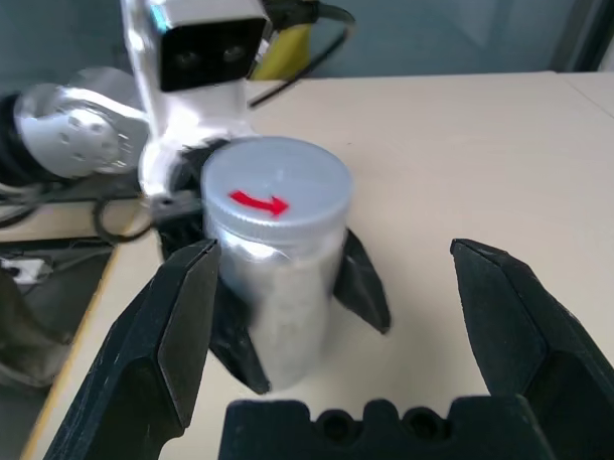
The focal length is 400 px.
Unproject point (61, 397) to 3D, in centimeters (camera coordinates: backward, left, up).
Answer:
(-24.7, 15.6, -10.6)

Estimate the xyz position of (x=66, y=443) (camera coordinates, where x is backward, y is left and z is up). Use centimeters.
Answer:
(-6.0, 3.7, -3.3)

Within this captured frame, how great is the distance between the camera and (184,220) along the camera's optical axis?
162mm

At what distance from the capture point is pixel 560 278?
31.5 cm

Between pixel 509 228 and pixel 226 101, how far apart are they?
28.7 cm

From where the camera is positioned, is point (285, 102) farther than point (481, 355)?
Yes

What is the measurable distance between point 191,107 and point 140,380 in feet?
0.475

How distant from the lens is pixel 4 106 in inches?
9.38

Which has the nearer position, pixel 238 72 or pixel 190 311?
pixel 190 311

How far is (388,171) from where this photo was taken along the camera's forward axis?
0.441 meters

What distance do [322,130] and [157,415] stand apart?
1.565ft

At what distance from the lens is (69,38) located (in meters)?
1.153

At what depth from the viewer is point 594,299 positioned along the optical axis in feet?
0.980

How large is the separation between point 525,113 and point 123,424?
2.011 ft

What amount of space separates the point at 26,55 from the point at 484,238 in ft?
4.600

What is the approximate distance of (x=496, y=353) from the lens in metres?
0.094

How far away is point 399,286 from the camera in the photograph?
314 mm

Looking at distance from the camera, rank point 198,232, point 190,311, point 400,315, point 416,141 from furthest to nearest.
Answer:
point 416,141 → point 400,315 → point 198,232 → point 190,311

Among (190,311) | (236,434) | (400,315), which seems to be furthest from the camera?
(400,315)

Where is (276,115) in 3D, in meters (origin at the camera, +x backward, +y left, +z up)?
(-0.560, 0.045, 0.163)

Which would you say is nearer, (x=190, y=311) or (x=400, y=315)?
(x=190, y=311)

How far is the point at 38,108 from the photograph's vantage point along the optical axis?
22.9 centimetres

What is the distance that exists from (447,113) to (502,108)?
0.084m
